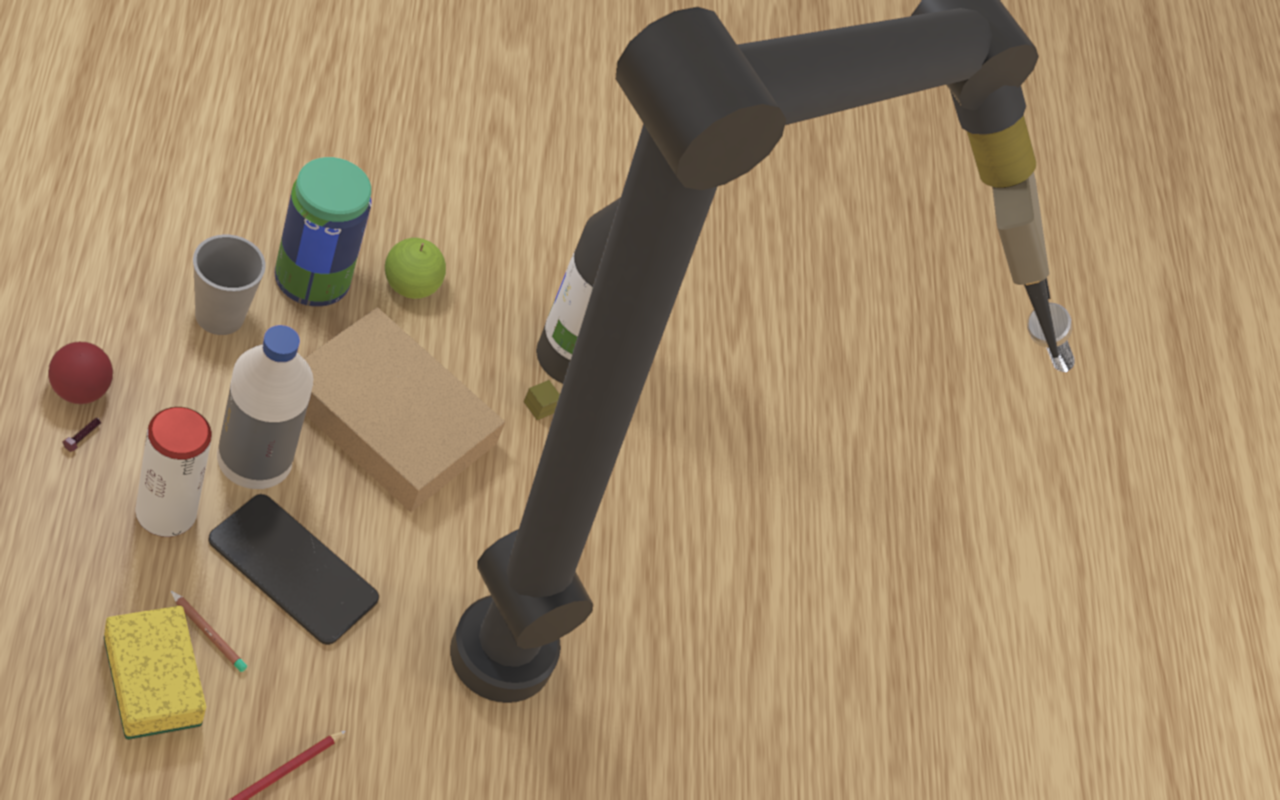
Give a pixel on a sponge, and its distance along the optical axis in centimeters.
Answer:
(154, 672), 161.3 centimeters

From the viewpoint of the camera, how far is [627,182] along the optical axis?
1206mm

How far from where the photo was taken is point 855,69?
1276 mm

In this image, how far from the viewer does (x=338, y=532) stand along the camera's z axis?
1.778 m

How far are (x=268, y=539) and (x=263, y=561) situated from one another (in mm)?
23

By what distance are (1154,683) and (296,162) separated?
1012 mm

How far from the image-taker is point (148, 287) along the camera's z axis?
187.3 cm

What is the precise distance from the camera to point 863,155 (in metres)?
2.259

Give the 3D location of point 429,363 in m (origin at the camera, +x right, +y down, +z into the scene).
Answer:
(-0.200, -0.035, 1.865)

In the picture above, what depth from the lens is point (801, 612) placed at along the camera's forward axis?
6.135 ft

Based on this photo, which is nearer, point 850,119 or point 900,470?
point 900,470

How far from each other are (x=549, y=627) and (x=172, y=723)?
319 millimetres

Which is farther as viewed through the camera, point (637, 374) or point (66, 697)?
point (66, 697)

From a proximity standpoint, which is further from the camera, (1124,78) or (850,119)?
(1124,78)

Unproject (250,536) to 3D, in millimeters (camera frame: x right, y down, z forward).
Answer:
(-346, 121, 1740)

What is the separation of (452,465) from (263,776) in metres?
0.342

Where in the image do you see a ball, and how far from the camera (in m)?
(80, 372), 1.737 m

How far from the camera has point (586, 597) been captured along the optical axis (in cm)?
162.9

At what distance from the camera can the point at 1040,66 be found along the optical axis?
244.2 cm
